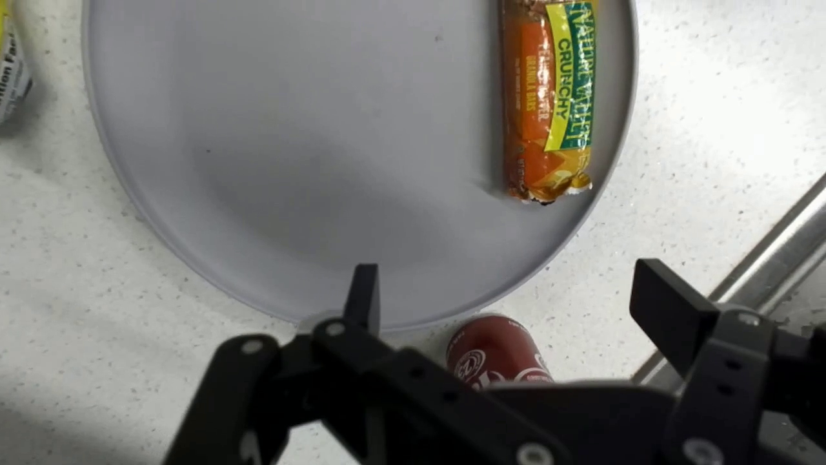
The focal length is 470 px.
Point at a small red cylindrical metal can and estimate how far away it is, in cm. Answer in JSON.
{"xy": [494, 356], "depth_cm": 25.6}
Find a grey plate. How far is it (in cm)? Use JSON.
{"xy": [297, 115], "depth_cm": 24.4}
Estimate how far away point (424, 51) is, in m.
0.237
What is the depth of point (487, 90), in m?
0.245
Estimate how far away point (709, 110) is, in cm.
26.1
